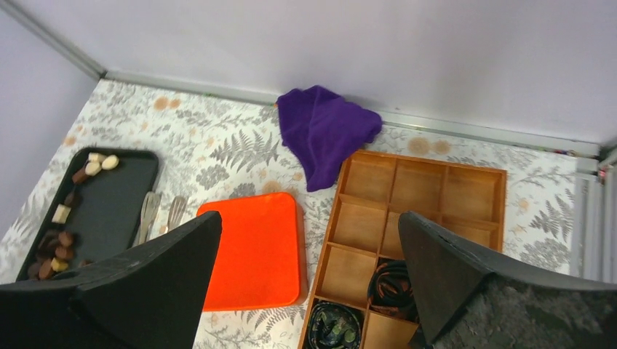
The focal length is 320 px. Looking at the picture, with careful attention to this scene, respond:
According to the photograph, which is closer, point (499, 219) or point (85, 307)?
point (85, 307)

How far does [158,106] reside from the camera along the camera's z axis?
2.518 feet

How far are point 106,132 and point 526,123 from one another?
913 mm

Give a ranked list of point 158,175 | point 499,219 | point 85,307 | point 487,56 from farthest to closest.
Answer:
point 158,175 > point 499,219 > point 487,56 > point 85,307

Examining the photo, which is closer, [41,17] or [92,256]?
[92,256]

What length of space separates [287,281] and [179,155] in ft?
1.29

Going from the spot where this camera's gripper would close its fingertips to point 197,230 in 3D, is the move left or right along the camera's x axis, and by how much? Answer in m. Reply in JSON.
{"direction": "left", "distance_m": 0.042}

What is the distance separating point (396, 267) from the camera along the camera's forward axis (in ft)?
1.50

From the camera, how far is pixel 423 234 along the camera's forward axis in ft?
0.38

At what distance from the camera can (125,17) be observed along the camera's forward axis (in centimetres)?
61.0

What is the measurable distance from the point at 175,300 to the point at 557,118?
0.62 m

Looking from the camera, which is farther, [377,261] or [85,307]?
[377,261]

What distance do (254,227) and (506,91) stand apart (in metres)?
0.46

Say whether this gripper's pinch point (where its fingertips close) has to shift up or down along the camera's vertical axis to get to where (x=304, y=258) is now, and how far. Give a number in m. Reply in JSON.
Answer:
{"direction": "down", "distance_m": 0.119}

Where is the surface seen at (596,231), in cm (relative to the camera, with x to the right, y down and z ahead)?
(45.0, 8.4, 49.0)

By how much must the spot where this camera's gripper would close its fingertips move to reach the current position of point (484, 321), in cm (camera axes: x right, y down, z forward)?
(4.3, 1.7, -7.3)

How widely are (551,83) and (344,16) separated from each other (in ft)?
1.02

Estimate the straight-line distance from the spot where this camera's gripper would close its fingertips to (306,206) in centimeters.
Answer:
44.4

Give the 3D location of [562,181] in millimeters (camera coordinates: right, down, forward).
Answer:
(414, 5, 514)

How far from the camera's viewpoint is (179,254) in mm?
102

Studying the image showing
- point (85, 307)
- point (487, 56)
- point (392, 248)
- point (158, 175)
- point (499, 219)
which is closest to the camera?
point (85, 307)

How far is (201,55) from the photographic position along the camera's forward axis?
65.6 cm

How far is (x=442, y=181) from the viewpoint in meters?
0.53

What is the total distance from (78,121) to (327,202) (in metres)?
0.70

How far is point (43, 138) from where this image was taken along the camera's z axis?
2.615 ft

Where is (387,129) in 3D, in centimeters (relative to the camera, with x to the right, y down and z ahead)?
(14.8, -9.6, 61.6)

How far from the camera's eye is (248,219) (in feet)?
1.77
